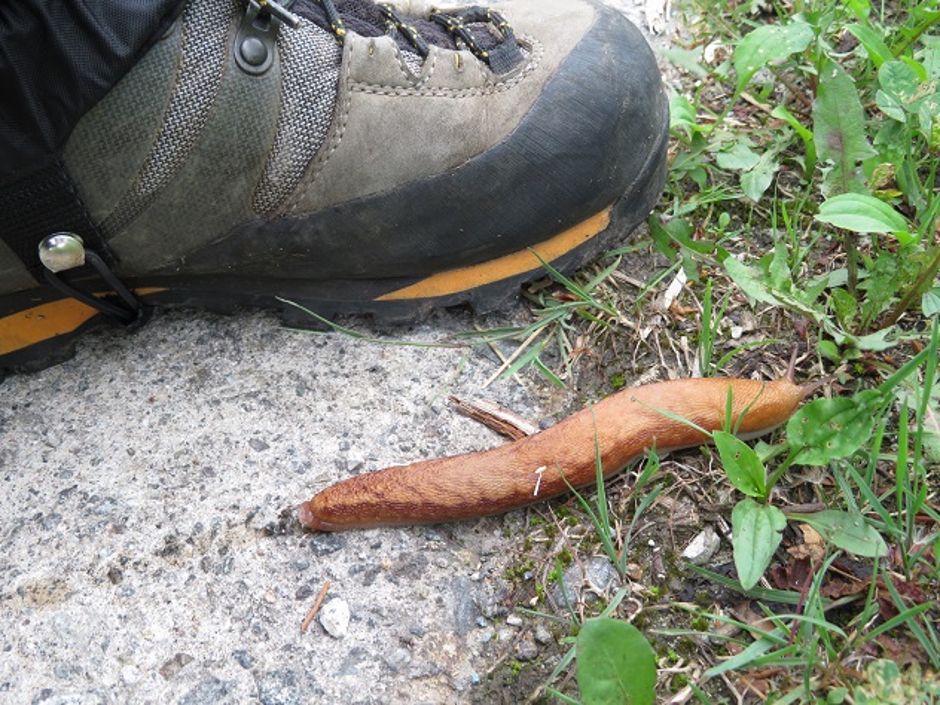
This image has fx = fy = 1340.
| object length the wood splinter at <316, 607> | 0.6 in |
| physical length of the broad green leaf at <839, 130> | 1.6 in |
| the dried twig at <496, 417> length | 1.1 in |
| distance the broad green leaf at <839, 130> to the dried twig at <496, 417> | 5.7 in |
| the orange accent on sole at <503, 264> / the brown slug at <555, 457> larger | The brown slug |
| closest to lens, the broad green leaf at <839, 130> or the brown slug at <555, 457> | The brown slug |
